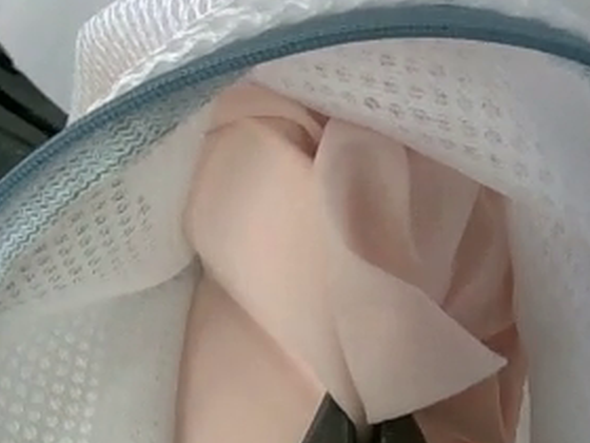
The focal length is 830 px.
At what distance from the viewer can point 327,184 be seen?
0.13 metres

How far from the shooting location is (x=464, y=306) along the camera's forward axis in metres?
0.14

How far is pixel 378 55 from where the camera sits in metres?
0.13

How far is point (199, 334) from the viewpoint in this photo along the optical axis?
0.549 ft

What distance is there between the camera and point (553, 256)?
13.8cm

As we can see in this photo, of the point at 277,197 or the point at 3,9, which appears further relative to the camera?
the point at 3,9

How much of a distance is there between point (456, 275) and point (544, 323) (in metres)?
0.02

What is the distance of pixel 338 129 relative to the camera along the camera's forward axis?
5.33 inches

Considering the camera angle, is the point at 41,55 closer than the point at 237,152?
No

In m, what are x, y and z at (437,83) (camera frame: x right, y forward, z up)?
(0.022, 0.129, 0.021)

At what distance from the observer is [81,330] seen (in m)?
0.16

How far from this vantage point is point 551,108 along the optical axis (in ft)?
0.43

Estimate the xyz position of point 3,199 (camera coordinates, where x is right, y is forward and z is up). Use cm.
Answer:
(-4.5, 13.5, 0.3)

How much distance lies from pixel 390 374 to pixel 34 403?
0.247ft

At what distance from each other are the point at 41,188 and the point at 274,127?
39 millimetres

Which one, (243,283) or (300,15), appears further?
(243,283)

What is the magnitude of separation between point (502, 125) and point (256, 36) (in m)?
0.04

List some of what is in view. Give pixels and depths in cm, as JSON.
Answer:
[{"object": "beige bra", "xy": [340, 285], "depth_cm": 12.8}]
